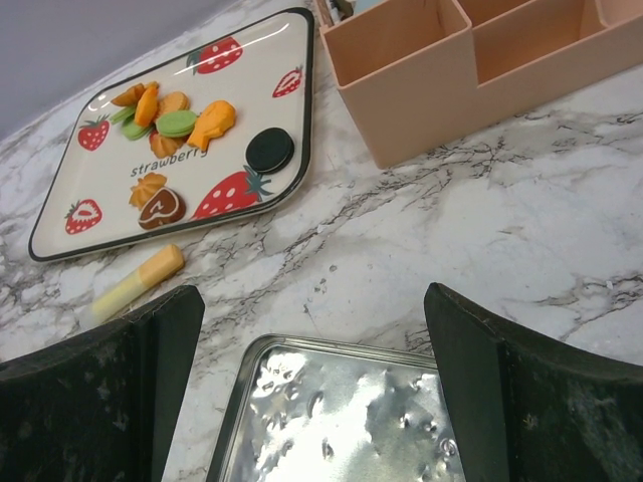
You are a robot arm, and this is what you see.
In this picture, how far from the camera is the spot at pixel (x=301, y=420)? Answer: 9.9 inches
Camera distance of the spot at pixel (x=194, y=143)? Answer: 16.1 inches
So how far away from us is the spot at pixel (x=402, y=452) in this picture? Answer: 8.7 inches
